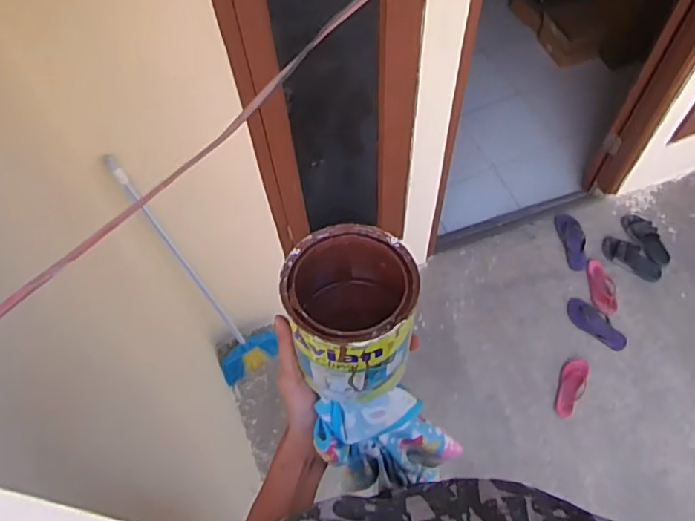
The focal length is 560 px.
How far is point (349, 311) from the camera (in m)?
0.413
